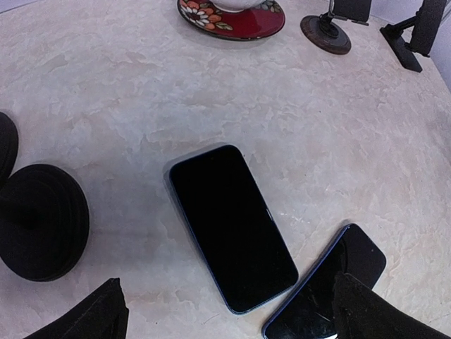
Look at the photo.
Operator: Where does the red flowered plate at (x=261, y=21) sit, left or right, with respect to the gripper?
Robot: right
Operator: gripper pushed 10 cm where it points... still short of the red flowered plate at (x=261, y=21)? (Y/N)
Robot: Y
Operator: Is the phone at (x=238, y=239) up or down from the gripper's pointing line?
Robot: down
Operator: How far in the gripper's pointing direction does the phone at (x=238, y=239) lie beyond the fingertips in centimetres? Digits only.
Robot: 10.0
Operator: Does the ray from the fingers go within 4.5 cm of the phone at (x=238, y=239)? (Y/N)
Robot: N
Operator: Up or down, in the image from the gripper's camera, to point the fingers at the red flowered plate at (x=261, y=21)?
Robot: up
